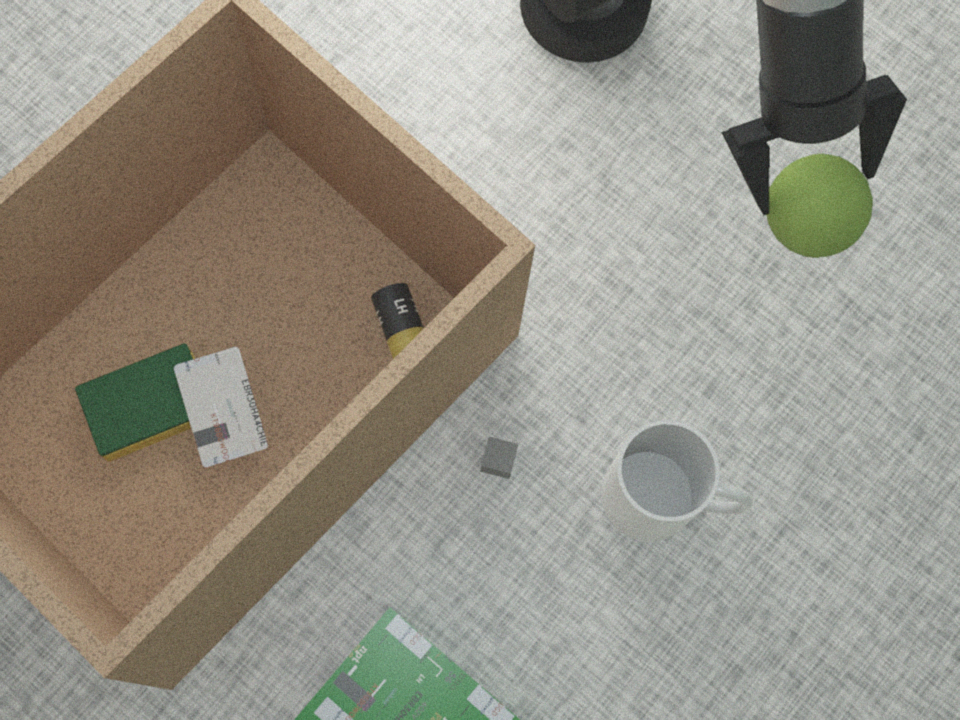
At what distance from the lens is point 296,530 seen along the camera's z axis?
993mm

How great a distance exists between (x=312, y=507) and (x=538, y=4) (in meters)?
0.50

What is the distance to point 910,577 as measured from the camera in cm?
109.9

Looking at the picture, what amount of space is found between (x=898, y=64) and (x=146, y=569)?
31.12 inches

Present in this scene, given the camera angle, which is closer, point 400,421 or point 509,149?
point 400,421

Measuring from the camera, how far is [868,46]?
122.7 centimetres

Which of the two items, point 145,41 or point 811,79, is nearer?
point 811,79

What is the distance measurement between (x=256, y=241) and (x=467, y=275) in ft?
0.68

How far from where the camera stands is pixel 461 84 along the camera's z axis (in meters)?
1.21

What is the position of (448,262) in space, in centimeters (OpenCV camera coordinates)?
(-2.5, -7.8, 107.8)

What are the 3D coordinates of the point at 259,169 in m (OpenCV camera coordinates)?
(-0.192, -0.166, 1.176)

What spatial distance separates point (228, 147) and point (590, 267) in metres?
0.33

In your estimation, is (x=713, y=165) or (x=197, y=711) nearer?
(x=197, y=711)

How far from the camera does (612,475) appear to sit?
1037 mm

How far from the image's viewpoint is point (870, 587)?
3.594ft

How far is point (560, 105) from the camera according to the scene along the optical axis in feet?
3.95

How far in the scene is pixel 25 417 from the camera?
1112 mm

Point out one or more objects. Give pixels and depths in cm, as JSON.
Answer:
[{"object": "sponge", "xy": [136, 404], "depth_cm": 108.8}, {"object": "block", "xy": [499, 457], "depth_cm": 109.1}]
